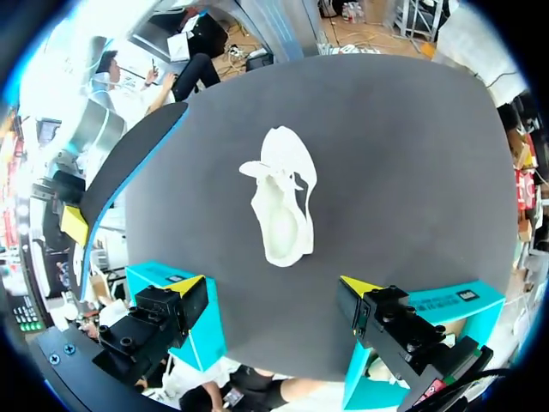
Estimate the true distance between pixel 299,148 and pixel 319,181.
8.4 cm
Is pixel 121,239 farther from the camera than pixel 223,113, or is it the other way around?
pixel 121,239
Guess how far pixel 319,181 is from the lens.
38.4 cm
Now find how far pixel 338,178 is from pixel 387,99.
25.1 cm
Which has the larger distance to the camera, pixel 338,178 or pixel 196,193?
pixel 196,193
